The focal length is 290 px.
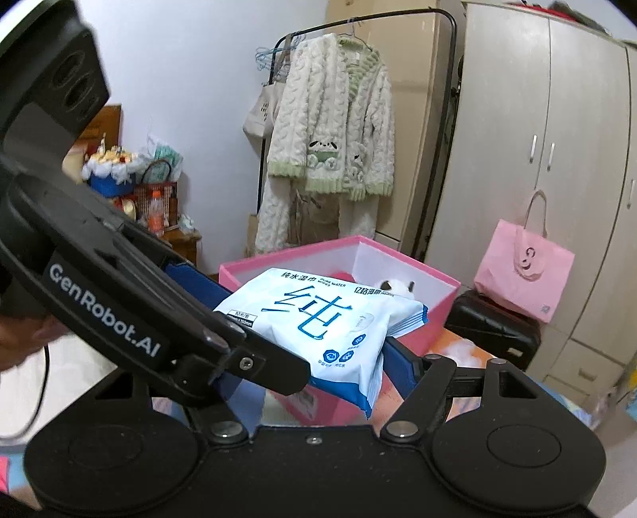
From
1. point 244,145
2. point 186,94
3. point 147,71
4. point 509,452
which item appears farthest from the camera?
point 244,145

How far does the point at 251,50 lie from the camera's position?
118.0cm

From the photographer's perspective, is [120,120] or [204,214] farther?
[204,214]

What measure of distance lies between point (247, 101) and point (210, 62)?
30.3 centimetres

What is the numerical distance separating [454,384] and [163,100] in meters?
1.49

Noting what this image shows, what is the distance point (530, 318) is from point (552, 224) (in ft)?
1.11

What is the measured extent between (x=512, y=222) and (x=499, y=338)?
415 mm

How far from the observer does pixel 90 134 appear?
34.58 inches

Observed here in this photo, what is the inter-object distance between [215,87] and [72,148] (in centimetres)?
74.2

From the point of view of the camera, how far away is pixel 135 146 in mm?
1080

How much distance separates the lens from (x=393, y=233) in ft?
4.39

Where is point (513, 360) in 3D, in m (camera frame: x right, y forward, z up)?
(0.643, 0.772, -0.266)

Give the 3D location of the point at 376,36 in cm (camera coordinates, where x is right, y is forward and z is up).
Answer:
(31.0, 108.6, 118.6)

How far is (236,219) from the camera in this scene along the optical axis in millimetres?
1623

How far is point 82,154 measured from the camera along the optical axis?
0.86 m

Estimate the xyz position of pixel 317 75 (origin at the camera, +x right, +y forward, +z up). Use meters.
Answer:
(0.013, 0.853, 0.691)

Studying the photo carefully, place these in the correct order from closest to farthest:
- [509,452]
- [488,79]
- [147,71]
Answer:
[509,452], [488,79], [147,71]

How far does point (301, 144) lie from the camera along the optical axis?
36.52 inches

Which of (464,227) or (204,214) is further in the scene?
(204,214)

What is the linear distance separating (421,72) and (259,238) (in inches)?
39.94

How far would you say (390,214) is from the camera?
132.5 centimetres

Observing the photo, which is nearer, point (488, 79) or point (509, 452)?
point (509, 452)

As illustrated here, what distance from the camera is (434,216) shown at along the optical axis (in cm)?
112.0
